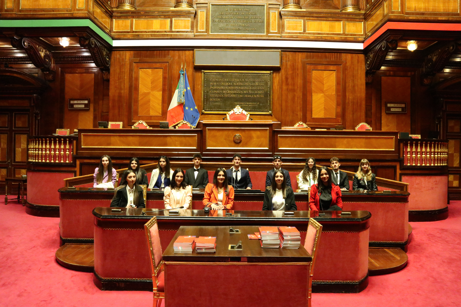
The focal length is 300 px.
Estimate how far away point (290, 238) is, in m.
2.191
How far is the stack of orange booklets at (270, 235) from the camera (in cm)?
218.8
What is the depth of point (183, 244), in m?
2.068
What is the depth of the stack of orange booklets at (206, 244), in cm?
206.6
